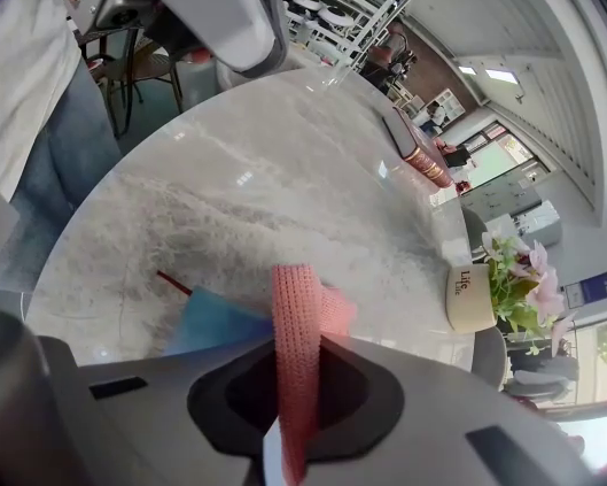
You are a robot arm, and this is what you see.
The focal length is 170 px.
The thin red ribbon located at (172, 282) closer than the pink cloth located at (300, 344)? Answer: no
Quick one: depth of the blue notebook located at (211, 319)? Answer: 9.0 centimetres
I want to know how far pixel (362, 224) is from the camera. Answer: 19.3 centimetres
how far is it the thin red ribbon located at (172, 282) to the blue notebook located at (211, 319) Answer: 3.6 centimetres
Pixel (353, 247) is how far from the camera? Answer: 17.6 centimetres
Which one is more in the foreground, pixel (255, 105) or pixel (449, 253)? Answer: pixel (255, 105)
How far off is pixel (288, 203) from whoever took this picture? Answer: 15.5 centimetres
